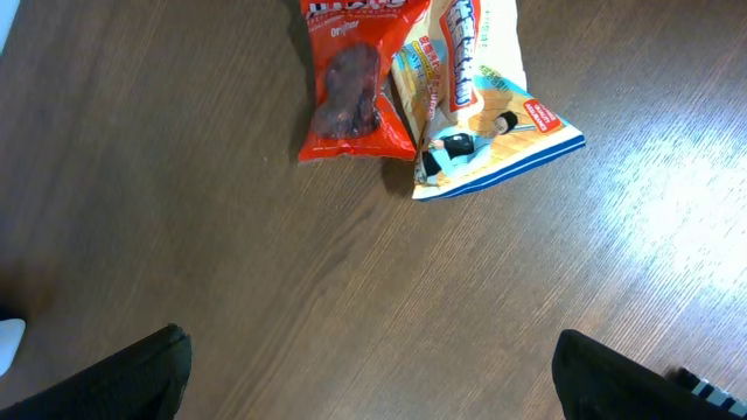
- vertical gripper-frame offset to the red snack bag at [351, 82]? A rough figure will do.
- up by 4 cm
- How far ahead of the fingertips, in the direction they point, is the red snack bag at [351, 82]? A rough figure will do.
- 25 cm
- Check: the red snack bag at [351, 82] lies to the left of the end effector?
- yep
